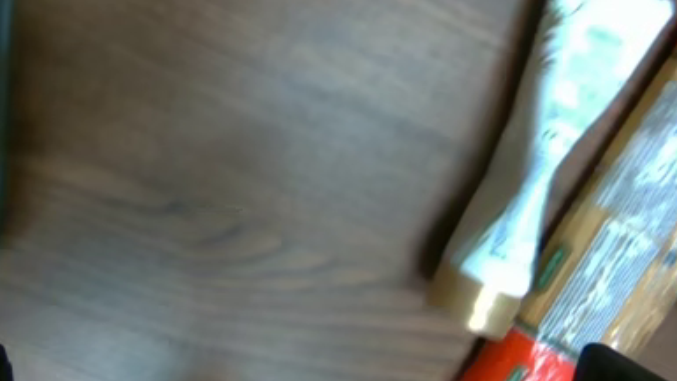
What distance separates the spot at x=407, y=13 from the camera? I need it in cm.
32.3 centimetres

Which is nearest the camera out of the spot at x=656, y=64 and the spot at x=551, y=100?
the spot at x=551, y=100

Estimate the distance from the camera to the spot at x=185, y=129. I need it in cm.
31.3 centimetres

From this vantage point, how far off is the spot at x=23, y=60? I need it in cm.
29.0 centimetres

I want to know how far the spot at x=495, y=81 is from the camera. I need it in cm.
34.0 centimetres

